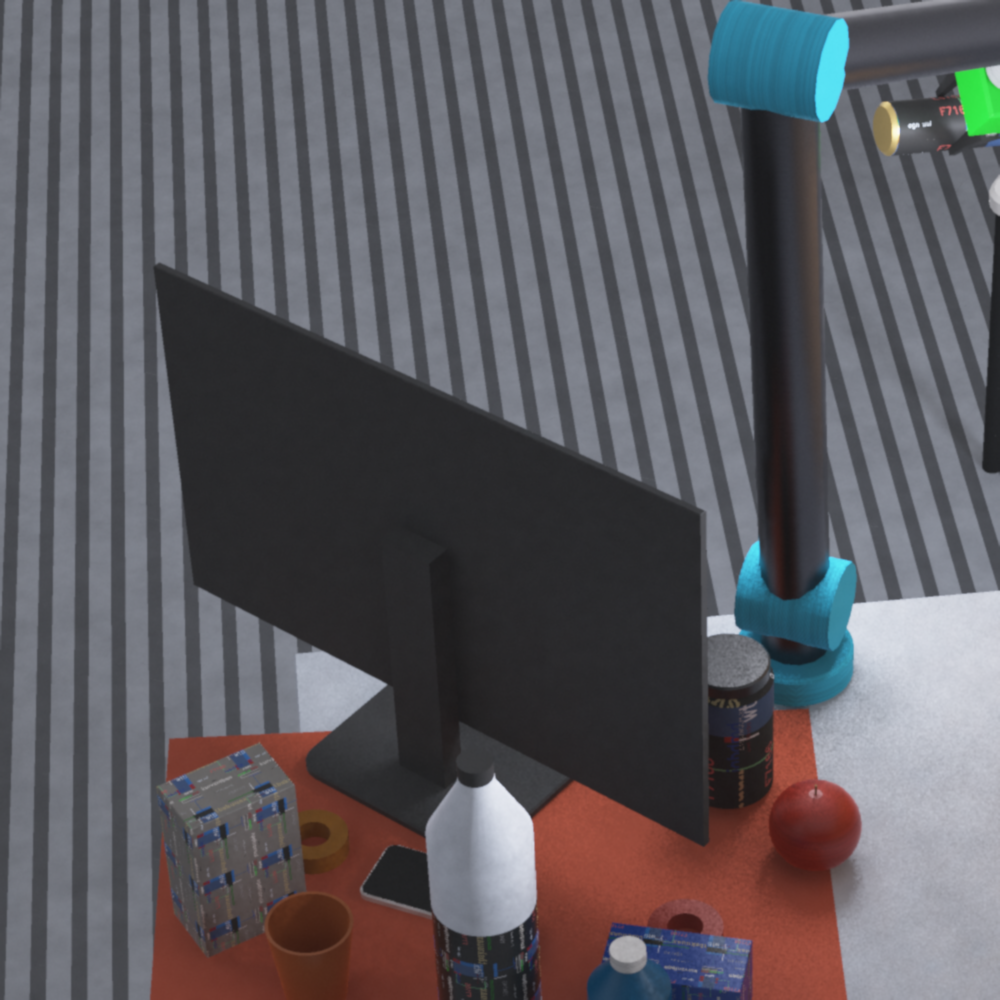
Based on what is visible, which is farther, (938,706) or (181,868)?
(938,706)

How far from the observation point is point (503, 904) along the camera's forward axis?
114.77 inches

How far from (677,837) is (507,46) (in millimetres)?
2899

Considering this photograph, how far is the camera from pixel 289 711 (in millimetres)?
4674

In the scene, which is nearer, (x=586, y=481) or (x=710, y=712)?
(x=586, y=481)

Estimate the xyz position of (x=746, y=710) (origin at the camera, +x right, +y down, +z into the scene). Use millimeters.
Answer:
(219, 187, 3178)

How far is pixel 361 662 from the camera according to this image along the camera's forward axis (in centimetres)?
330.9

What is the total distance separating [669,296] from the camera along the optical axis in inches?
210.96

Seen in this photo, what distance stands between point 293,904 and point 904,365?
2322mm

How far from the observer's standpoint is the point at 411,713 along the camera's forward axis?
3.252m

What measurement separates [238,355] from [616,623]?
43.2 centimetres

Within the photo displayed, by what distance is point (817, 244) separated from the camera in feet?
9.924

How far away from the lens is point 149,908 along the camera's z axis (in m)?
4.404

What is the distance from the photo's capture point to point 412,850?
126.90 inches

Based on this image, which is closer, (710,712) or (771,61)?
(771,61)

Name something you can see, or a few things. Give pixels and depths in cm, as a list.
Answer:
- bottle (483, 889): 289.9 cm

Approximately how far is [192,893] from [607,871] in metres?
0.376

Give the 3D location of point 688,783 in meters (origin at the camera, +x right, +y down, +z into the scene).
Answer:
(0.163, 0.245, 3.083)
